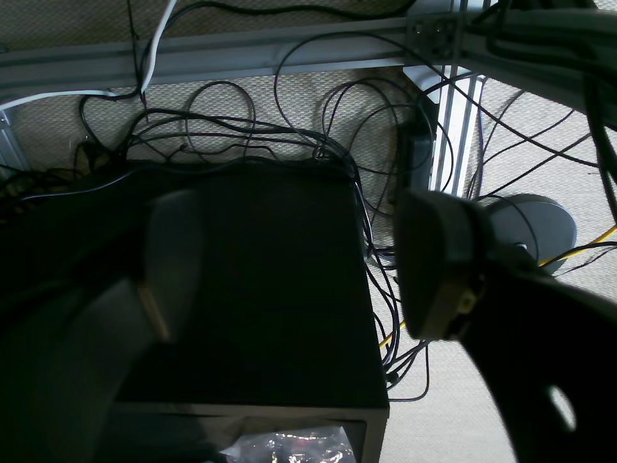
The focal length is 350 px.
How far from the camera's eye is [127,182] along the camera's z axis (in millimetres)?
569

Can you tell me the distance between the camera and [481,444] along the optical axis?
3.246 ft

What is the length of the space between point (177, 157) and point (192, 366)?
490 mm

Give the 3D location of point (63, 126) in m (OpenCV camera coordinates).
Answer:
(-0.450, -0.193, 0.639)

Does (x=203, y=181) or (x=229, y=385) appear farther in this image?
(x=203, y=181)

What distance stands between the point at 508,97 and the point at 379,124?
226 mm

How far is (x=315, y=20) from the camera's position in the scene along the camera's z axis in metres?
0.534

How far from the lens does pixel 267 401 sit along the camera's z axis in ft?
0.815

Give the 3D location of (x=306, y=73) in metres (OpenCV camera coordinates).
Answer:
(-0.003, -0.259, 0.575)

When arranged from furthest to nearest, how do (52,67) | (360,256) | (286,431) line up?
(52,67) → (360,256) → (286,431)

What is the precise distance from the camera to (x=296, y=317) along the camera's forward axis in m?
0.314

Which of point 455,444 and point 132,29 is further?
point 455,444

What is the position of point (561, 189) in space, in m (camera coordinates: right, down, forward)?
(0.491, -0.082, 0.674)

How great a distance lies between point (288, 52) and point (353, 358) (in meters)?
0.454

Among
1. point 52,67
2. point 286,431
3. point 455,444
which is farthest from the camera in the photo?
point 455,444

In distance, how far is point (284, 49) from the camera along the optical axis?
0.528 meters

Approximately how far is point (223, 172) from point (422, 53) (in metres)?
0.367

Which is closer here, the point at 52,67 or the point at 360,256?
the point at 360,256

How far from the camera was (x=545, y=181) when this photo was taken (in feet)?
2.192

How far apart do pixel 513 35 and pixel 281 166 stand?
0.409 metres

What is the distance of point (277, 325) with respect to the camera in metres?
0.305

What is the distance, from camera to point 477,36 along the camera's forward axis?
406 mm

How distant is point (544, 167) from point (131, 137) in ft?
2.544
